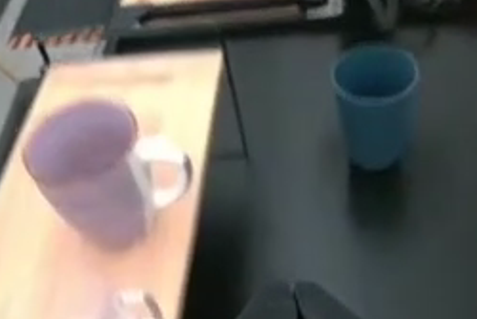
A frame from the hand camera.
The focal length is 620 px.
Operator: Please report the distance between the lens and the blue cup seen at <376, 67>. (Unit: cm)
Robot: 65.4
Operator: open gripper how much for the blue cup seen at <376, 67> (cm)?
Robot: 7.3
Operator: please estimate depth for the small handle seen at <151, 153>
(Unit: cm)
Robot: 48.4
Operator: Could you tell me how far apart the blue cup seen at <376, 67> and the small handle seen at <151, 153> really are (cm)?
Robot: 29.4
